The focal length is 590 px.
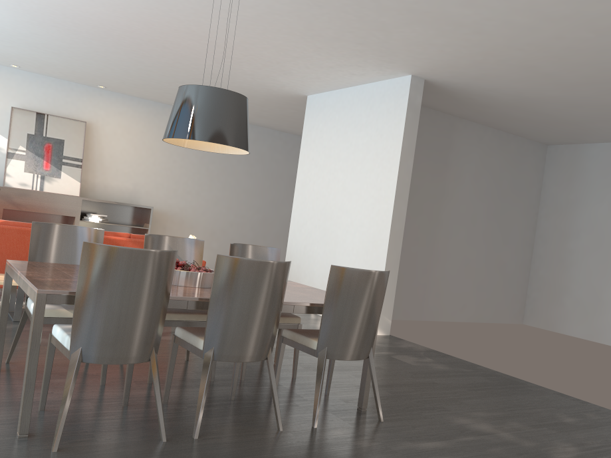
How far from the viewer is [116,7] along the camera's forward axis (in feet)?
19.9

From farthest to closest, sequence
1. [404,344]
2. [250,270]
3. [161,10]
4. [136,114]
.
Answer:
[136,114] > [404,344] > [161,10] > [250,270]

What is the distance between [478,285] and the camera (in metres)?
9.59

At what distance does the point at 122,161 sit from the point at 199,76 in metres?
3.11

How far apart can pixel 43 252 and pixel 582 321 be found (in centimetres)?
835

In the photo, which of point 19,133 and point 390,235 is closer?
point 390,235

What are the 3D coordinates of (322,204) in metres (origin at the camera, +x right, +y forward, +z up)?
(0.24, 8.29, 0.35)

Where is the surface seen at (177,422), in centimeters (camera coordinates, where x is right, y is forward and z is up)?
(-71, 327, -108)

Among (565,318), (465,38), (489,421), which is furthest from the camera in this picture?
(565,318)

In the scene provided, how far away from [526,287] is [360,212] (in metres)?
4.34

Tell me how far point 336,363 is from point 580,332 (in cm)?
588

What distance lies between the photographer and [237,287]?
315cm

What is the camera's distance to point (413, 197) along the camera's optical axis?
866 cm

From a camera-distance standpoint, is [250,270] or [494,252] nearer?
[250,270]

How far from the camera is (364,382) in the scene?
395 centimetres

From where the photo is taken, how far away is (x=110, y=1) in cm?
590

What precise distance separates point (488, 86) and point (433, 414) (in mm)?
4454

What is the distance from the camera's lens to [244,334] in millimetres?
3216

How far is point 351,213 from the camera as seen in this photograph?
25.4 ft

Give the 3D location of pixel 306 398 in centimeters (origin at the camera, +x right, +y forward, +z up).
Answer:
(1, 406, -117)

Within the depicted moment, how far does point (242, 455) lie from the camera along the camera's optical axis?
2932mm

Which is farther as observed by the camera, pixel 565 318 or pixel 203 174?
pixel 203 174

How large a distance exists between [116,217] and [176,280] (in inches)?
303
